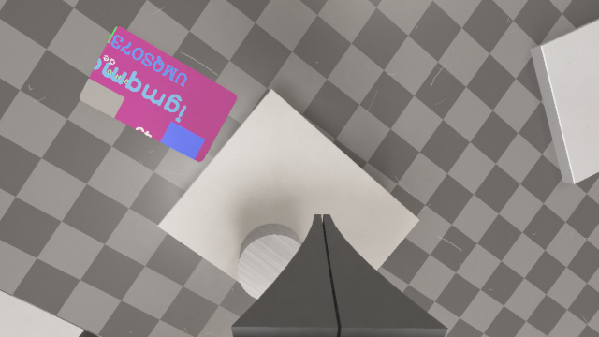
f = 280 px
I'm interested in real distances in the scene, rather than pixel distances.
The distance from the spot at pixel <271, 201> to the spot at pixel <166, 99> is 10.2 cm.
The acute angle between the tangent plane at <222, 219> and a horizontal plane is 0°.
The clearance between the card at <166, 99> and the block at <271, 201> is 0.7 cm.
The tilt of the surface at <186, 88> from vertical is 90°.
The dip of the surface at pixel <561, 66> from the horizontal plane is 0°.
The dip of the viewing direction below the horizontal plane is 79°.
